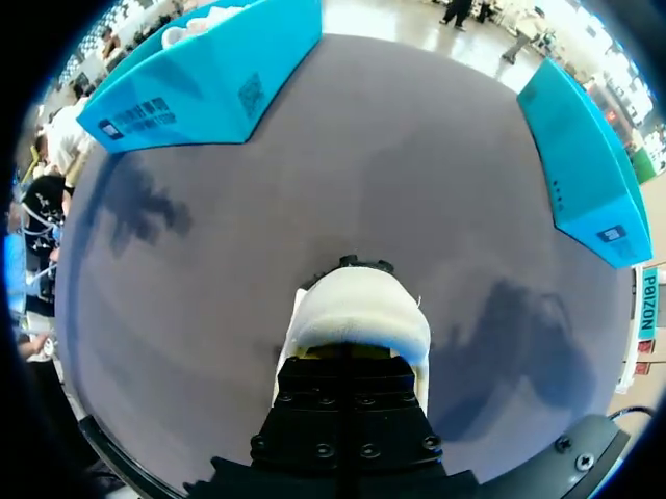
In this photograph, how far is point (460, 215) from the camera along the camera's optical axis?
194 millimetres

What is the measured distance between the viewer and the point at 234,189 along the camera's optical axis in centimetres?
18.9

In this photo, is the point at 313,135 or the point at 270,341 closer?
the point at 270,341

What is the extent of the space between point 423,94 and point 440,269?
241mm

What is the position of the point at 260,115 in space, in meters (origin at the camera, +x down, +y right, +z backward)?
(-0.163, -0.102, -0.203)

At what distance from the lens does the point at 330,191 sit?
192mm

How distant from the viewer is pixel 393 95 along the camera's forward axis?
223mm

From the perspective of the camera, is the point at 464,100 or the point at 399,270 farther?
the point at 464,100

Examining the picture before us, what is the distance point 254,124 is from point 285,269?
0.169 metres

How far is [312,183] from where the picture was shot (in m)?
0.193

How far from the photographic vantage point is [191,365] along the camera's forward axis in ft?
0.508

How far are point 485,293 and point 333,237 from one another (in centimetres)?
15.5

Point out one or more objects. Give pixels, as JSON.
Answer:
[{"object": "shoe", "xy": [359, 310]}]

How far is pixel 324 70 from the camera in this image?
22.9 cm

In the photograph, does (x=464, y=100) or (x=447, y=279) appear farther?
(x=464, y=100)

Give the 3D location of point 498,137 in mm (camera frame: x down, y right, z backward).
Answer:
(-168, 215, -223)

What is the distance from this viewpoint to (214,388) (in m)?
0.152

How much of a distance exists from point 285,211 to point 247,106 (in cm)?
12.5
